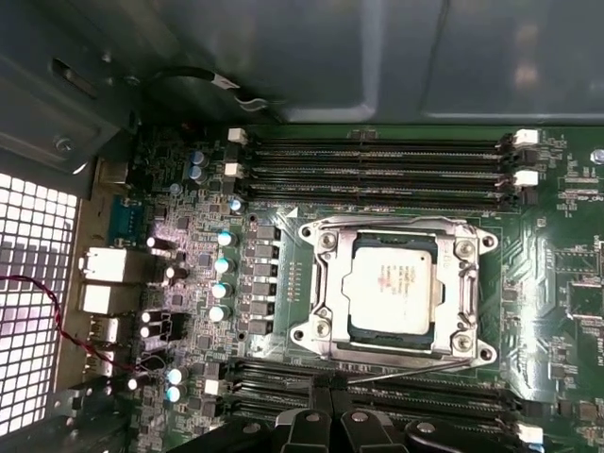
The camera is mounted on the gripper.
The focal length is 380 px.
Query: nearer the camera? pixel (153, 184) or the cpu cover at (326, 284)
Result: the cpu cover at (326, 284)
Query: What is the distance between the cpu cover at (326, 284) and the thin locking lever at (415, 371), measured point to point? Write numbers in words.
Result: sixty-two millimetres
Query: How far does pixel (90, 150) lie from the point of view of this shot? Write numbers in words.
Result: one hundred eighty millimetres
